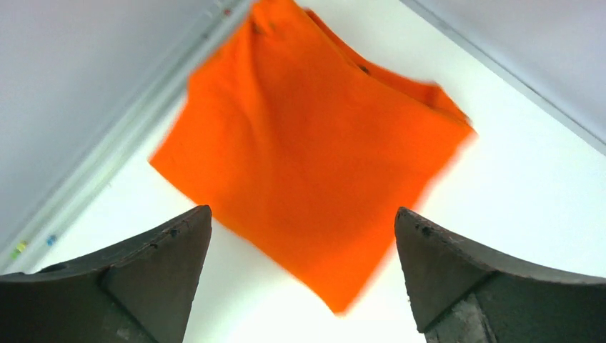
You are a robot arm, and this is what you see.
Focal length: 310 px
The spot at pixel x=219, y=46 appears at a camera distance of 315 millimeters.
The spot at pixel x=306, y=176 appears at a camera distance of 292 millimeters.
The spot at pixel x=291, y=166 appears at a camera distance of 294 millimeters.
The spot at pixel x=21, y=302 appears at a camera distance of 52 millimeters.
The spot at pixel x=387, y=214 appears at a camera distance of 283 millimeters.
